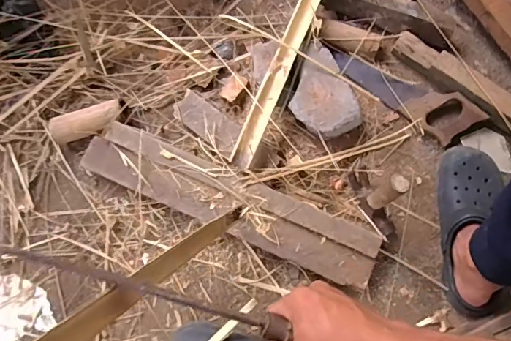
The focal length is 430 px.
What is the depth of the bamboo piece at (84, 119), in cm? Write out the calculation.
Endpoints: (49, 134), (120, 111)
Actual size ≈ 14.5 cm
Apparent size = sqrt((120 - 49)^2 + (134 - 111)^2) = 75 px
Distance = focal length * actual size / apparent size = 430 * 14.5 / 75 = 83.1 cm
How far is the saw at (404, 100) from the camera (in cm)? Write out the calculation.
Endpoints: (336, 51), (458, 138)
Actual size ≈ 28.9 cm
Apparent size = sqrt((458 - 336)^2 + (138 - 51)^2) = 150 px
Distance = focal length * actual size / apparent size = 430 * 28.9 / 150 = 82.8 cm
